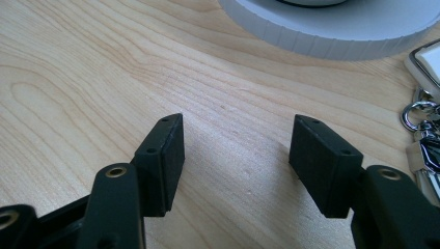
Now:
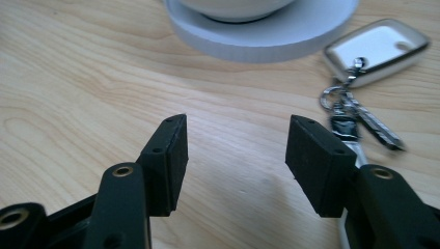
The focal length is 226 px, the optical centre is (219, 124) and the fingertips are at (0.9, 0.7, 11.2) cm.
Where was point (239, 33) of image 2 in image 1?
[309, 19]
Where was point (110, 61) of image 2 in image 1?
[144, 30]
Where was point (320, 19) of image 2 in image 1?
[401, 17]
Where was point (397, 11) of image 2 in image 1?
out of view
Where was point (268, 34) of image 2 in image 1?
[343, 26]
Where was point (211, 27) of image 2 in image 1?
[274, 7]
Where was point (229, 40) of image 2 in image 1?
[296, 26]
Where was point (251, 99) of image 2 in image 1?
[315, 101]
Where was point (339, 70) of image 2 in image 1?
[432, 81]
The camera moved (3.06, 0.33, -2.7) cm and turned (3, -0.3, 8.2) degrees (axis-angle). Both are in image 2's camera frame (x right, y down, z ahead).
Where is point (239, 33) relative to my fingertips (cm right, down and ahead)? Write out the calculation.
Match in image 1: (309, 19)
Lens distortion: small
Corrected for the turn = (309, 19) rotated by (-3, 0.3, -8.2) degrees = (293, 21)
Parallax in x = 293 − 239 = 54 px
Pixels from centre = 293 − 219 = 74 px
Depth = (focal length × move right − pixels from centre × move ahead) ÷ parallax = (226 × 3.06 − 74 × (-2.7)) ÷ 54 = (691.56 − (-199.8)) ÷ 54 = 891.36 ÷ 54 = 16.5 cm
Right of the camera = (x − centre x) × depth ÷ focal length = (239 − 219) × 16.5 ÷ 226 = 1.5 cm
Down from the camera = (y − centre y) × depth ÷ focal length = (33 − 124) × 16.5 ÷ 226 = -6.6 cm
From the fingertips = (right, down, depth) − fingertips = (1.5, -6.6, 16.5) − (0.9, 0.7, 11.2) = (0.6, -7.3, 5.3) cm
Between the fingers? no
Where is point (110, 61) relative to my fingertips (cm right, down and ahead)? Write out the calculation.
Match in image 1: (144, 30)
Lens distortion: small
Corrected for the turn = (144, 30) rotated by (-3, 0.3, -8.2) degrees = (135, 55)
Parallax in x = 135 − 110 = 25 px
Pixels from centre = 135 − 219 = -84 px
Depth = (focal length × move right − pixels from centre × move ahead) ÷ parallax = (226 × 3.06 − (-84) × (-2.7)) ÷ 25 = (691.56 − 226.8) ÷ 25 = 464.76 ÷ 25 = 18.6 cm
Right of the camera = (x − centre x) × depth ÷ focal length = (110 − 219) × 18.6 ÷ 226 = -9.0 cm
Down from the camera = (y − centre y) × depth ÷ focal length = (61 − 124) × 18.6 ÷ 226 = -5.2 cm
From the fingertips = (right, down, depth) − fingertips = (-9.0, -5.2, 18.6) − (0.9, 0.7, 11.2) = (-9.9, -5.9, 7.4) cm
Between the fingers? no
